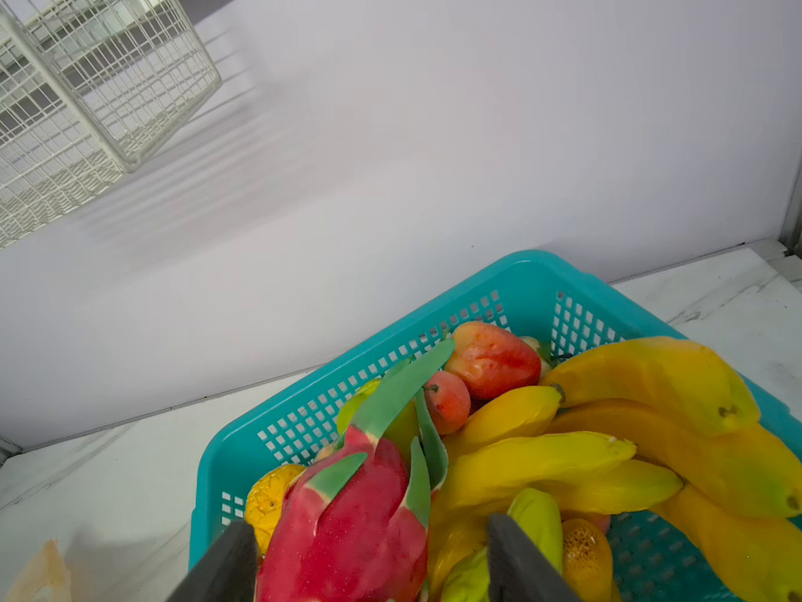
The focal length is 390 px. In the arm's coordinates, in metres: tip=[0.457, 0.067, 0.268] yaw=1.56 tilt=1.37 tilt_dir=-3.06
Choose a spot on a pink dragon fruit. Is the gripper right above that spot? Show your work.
Pink dragon fruit: at (345, 555)
Where the gripper would land: below the image
Gap right in the image ≈ -0.053 m
Gap up in the image ≈ 0.036 m
Image right, in the arm's axes = (cos(yaw), sin(yaw)) = (cos(1.56), sin(1.56)) = (0.011, 1.000)
Image up, in the arm's axes = (-sin(yaw), cos(yaw)) = (-1.000, 0.011)
Move = gap right × image right + gap up × image up = -0.053 × (0.011, 1.000) + 0.036 × (-1.000, 0.011) = (-0.037, -0.053) m
New position = tip + move = (0.457, 0.067) + (-0.037, -0.053) = (0.420, 0.014) m
Length of the move = √((-0.037)² + (-0.053)²) = 0.065 m
Lined up (within 0.02 m)? 0.065 ≥ 0.02, so no
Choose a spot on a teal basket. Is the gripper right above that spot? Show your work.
Teal basket: at (533, 283)
Where the gripper would land: below the image
Gap right in the image ≈ 0.093 m
Gap up in the image ≈ 0.237 m
Image right, in the arm's axes = (cos(yaw), sin(yaw)) = (cos(1.56), sin(1.56)) = (0.011, 1.000)
Image up, in the arm's axes = (-sin(yaw), cos(yaw)) = (-1.000, 0.011)
Move = gap right × image right + gap up × image up = 0.093 × (0.011, 1.000) + 0.237 × (-1.000, 0.011) = (-0.236, 0.096) m
New position = tip + move = (0.457, 0.067) + (-0.236, 0.096) = (0.221, 0.163) m
Length of the move = √((-0.236)² + 0.096²) = 0.255 m
Lined up (within 0.02 m)? 0.255 ≥ 0.02, so no
